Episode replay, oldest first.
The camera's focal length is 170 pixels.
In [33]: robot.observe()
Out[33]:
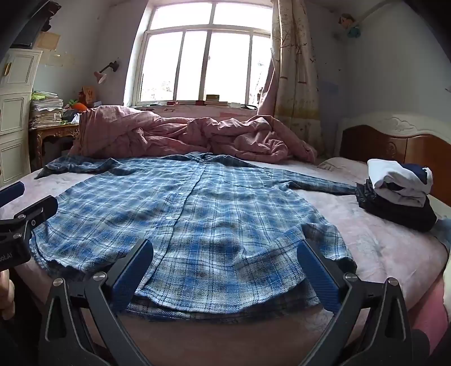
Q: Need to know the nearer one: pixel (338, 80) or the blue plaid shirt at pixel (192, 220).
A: the blue plaid shirt at pixel (192, 220)
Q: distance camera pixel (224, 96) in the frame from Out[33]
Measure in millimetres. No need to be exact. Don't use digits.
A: one thousand five hundred forty-one millimetres
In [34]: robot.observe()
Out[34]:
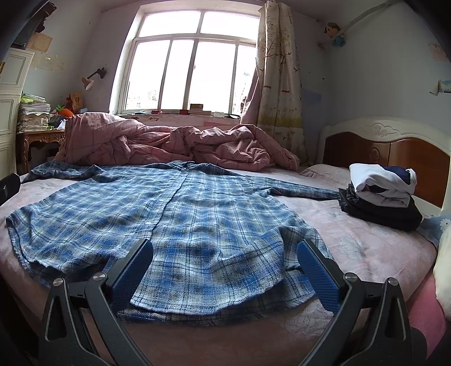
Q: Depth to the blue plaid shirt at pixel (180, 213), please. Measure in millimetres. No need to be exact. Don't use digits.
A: three hundred sixteen millimetres
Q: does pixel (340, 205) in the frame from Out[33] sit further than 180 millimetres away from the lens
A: yes
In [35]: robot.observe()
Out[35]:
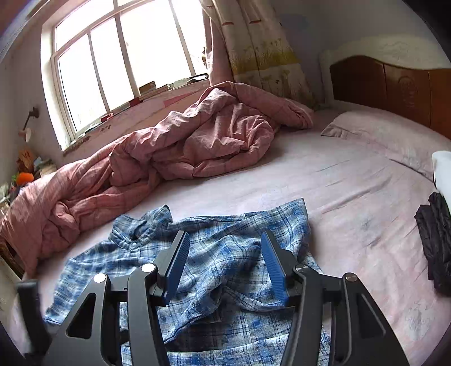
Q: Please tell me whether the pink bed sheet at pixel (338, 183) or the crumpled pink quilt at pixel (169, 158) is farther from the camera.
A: the crumpled pink quilt
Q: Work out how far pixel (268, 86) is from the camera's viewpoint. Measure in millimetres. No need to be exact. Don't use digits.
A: nine hundred seventeen millimetres
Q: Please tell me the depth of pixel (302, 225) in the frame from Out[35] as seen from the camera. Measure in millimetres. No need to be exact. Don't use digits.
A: two hundred fifty-nine millimetres
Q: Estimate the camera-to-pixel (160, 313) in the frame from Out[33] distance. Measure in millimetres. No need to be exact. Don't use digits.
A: one hundred sixteen millimetres
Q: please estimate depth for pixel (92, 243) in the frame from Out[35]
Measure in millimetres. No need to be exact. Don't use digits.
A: four hundred two millimetres
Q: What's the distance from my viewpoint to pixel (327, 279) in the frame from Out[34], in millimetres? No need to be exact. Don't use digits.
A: sixty-six millimetres
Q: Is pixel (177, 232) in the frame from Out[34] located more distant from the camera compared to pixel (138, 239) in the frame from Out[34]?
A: yes
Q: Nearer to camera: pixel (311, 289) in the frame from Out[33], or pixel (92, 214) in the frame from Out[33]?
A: pixel (311, 289) in the frame from Out[33]
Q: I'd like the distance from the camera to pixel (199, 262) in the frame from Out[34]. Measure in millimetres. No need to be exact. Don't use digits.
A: one hundred eighty-seven millimetres
